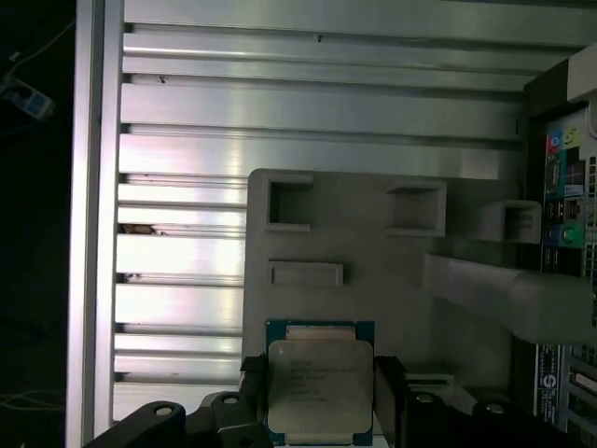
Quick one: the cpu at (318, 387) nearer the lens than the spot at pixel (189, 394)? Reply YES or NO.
YES
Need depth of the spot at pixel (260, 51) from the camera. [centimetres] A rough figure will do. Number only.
29
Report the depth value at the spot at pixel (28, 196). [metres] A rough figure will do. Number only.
1.04
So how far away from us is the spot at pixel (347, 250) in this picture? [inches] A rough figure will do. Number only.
11
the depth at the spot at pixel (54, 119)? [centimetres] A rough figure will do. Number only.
104
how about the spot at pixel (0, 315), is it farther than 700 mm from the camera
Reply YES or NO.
YES
